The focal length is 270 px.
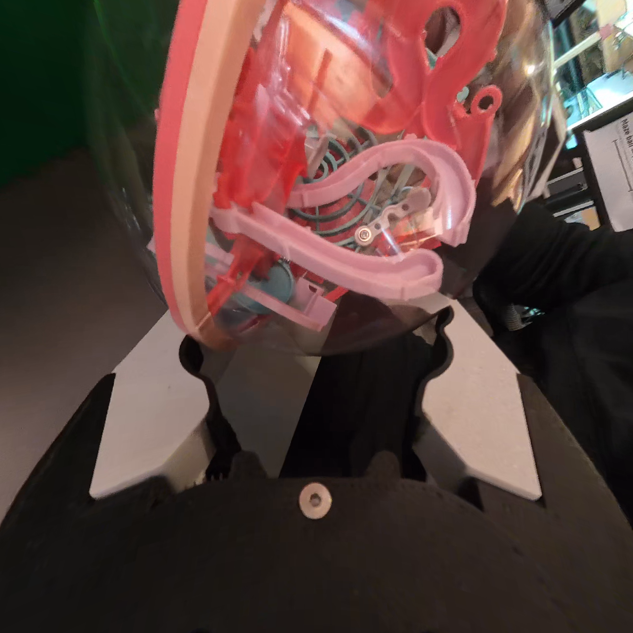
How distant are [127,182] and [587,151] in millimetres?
774

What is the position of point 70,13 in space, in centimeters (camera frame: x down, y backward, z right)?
(-8.8, -7.7, -7.1)

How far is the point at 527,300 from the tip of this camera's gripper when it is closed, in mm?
394

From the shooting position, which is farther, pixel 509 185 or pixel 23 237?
pixel 23 237

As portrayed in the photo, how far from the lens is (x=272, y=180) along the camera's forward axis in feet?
0.201

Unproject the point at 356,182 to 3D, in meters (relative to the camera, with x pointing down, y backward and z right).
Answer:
(-0.035, -0.070, 0.011)

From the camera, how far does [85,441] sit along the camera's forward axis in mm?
63

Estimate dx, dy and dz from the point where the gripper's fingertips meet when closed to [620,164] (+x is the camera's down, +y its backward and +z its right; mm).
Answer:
(-262, -332, 553)

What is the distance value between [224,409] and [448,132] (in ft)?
0.551

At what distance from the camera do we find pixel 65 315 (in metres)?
0.125

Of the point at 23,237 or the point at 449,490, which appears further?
the point at 23,237

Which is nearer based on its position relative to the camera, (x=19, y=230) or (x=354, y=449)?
(x=19, y=230)

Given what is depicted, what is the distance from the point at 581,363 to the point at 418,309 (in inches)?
12.11

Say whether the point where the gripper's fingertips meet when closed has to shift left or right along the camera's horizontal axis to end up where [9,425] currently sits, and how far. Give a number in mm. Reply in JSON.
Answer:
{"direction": "left", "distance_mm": 123}

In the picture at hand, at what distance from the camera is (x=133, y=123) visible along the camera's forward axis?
0.063m

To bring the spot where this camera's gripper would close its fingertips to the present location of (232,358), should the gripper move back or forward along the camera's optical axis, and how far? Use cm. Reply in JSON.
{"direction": "forward", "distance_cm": 2.3}

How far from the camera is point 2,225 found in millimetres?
118

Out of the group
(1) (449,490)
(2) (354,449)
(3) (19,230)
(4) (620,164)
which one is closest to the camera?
(1) (449,490)

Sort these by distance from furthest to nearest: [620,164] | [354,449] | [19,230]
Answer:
[620,164] → [354,449] → [19,230]

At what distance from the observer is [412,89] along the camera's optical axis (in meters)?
0.062

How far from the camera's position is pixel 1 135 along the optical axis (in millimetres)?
95

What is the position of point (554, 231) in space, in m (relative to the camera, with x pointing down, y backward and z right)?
(-0.112, -0.349, 0.312)

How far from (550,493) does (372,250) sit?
0.230 feet

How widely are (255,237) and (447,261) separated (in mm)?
57

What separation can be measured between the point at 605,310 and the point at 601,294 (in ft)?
0.110

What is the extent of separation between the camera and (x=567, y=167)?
119.8 centimetres

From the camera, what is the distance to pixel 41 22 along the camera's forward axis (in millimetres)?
72
